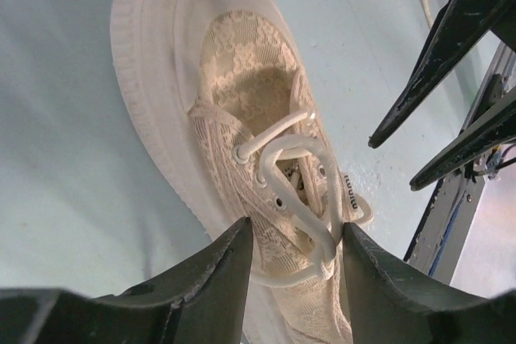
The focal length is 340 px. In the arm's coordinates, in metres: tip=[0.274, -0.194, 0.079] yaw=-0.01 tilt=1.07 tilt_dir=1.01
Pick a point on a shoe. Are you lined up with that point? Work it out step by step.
Shoe: pixel (215, 89)
Where the gripper would land, going straight down: (296, 227)
Offset right in the image ≈ -0.018 m
Offset up in the image ≈ 0.065 m
Image right, in the arm's axes = (cos(yaw), sin(yaw)) = (cos(-0.01), sin(-0.01)) = (1.000, -0.010)
Image up, in the arm's axes = (-sin(yaw), cos(yaw)) = (0.010, 1.000)
Move = offset right × image right + offset up × image up = -0.018 × (1.000, -0.010) + 0.065 × (0.010, 1.000) = (-0.017, 0.065) m
Target = tip + move = (0.274, -0.194) + (-0.017, 0.065) = (0.257, -0.129) m
Distance to move = √((-0.017)² + 0.065²) = 0.067 m
Lined up (within 0.02 m)? 0.067 ≥ 0.02, so no
